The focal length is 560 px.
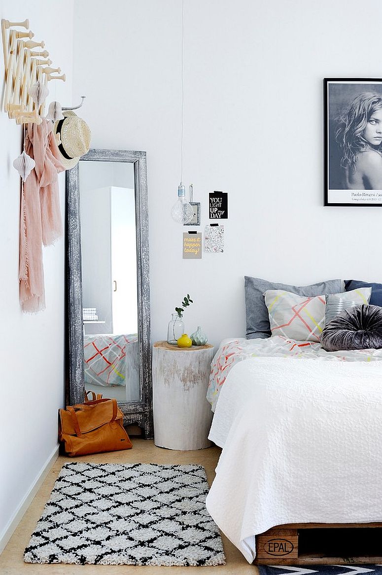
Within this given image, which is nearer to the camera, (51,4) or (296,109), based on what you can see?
(51,4)

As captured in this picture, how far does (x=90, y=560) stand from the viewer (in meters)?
2.00

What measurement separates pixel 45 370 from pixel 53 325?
31 cm

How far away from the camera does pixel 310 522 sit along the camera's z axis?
1940 millimetres

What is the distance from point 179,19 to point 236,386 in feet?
8.51

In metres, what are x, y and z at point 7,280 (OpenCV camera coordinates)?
(-0.70, -0.03, 2.15)

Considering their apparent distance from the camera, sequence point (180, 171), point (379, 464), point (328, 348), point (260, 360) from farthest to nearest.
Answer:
point (180, 171)
point (328, 348)
point (260, 360)
point (379, 464)

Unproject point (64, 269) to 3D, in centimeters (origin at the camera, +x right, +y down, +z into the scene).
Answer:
(-79, -11, 352)

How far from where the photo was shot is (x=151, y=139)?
12.2 feet

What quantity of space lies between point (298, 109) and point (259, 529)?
2814mm

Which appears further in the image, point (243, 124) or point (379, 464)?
point (243, 124)

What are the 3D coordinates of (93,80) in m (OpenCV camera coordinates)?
(-0.64, -1.36, 3.70)

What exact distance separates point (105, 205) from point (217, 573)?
2.33 meters

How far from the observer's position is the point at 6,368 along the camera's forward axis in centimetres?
214

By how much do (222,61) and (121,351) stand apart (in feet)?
6.66

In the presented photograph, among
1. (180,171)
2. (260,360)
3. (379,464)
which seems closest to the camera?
(379,464)

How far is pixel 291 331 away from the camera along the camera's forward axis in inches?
134

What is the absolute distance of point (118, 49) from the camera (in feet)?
12.2

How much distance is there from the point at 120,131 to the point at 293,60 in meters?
1.26

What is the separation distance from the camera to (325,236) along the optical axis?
3812 mm

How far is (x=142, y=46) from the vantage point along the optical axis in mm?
3721

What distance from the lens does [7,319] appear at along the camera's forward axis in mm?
2143

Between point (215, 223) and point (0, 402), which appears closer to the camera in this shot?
point (0, 402)
